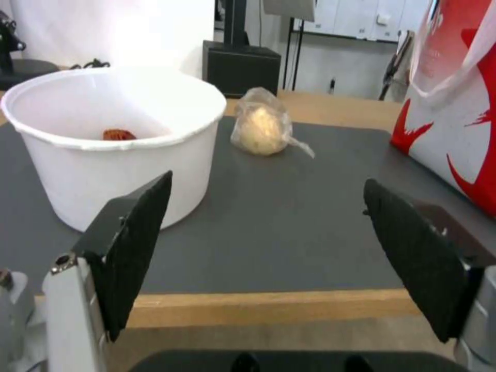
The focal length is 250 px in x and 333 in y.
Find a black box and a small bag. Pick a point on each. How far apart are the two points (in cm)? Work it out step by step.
Black box: at (235, 68), depth ≈ 66.1 cm
Small bag: at (262, 132), depth ≈ 42.9 cm
Difference in the image plane ≈ 17.4 cm
Depth difference = 66.1 - 42.9 = 23.2 cm
Total distance = √(difference in the image plane² + depth difference²) = √(17.4² + 23.2²) = 29.0 cm
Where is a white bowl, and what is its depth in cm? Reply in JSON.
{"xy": [61, 111], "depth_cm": 32.0}
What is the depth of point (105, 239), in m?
0.082
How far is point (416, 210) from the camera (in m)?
0.093
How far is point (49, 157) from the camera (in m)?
0.222
